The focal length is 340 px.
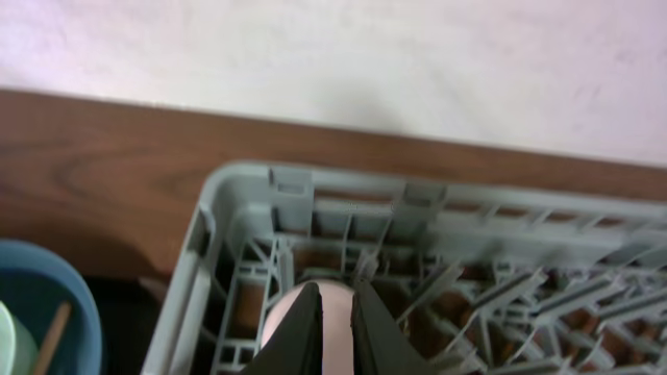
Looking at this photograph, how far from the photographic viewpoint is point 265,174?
0.773 ft

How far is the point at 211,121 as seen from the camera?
15.67 inches

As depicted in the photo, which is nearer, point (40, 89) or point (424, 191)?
point (424, 191)

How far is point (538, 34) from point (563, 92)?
77 mm

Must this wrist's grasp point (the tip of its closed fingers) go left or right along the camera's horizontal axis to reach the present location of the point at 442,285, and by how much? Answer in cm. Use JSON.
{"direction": "right", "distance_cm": 7.6}

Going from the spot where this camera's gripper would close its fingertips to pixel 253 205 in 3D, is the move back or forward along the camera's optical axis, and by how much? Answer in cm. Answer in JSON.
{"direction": "forward", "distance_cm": 17.0}

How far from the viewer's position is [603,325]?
0.902 feet

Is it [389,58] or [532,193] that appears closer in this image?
[532,193]

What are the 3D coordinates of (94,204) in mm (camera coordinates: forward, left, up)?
(322, 227, -18)

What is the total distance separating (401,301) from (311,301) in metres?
0.22

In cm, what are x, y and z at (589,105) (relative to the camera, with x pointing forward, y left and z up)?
(34.8, -26.9, 8.3)

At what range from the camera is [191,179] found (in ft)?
1.14

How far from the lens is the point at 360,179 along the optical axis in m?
0.23

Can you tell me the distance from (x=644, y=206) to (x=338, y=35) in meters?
0.28

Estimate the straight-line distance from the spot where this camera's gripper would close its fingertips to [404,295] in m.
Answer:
0.20

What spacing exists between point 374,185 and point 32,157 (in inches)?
14.14

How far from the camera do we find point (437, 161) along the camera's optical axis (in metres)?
0.39

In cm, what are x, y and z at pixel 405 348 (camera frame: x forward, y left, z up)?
(5.9, -1.3, -2.9)

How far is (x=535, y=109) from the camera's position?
35.9 centimetres

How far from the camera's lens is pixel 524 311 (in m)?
0.27

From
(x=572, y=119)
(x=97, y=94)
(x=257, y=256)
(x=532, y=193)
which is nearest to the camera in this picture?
(x=532, y=193)

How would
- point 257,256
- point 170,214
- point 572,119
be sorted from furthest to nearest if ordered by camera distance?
point 572,119 → point 170,214 → point 257,256

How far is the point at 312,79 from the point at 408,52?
0.10 meters

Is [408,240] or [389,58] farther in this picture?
[389,58]

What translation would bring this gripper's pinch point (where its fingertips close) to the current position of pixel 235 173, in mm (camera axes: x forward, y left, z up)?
(137, 65, 43)

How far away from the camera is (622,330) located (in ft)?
0.90

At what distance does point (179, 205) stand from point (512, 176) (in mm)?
360
